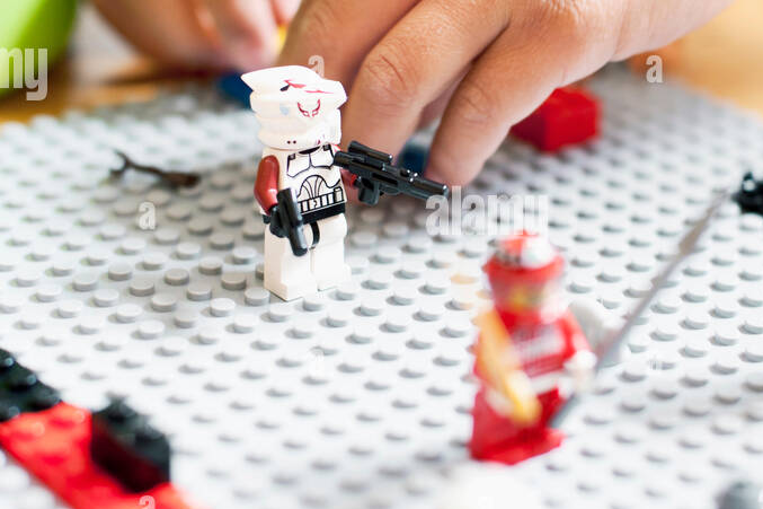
<question>Report the longest visible dimension of the red lego minifigure near (525, 353). Use cm.</question>
<answer>3.9 centimeters</answer>
<question>From where this photo was taken, how far away is the red lego minifigure near (525, 353) in cm?</question>
<answer>37.2 centimeters</answer>
